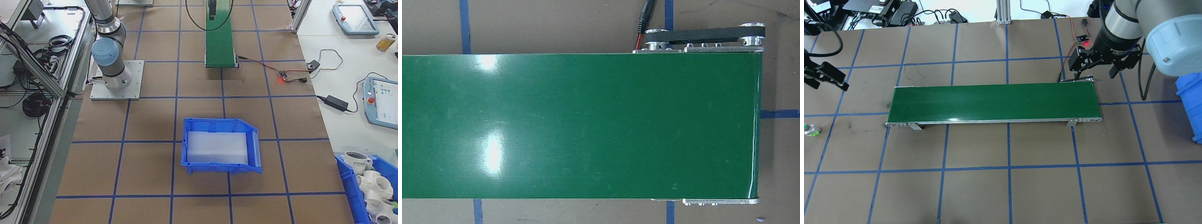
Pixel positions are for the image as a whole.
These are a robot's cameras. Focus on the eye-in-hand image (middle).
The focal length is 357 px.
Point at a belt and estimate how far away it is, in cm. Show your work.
Pixel: (577, 123)
Edge pixels: (580, 54), (580, 198)
Span in pixels = 198 - 54 = 144 px
Physical span ~ 14.9 cm
Distance from the camera = focal length * physical span / span in pixels = 357 * 14.9 / 144 = 36.9 cm
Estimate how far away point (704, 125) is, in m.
0.371
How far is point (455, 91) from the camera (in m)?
0.371
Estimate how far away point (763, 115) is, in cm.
43.3
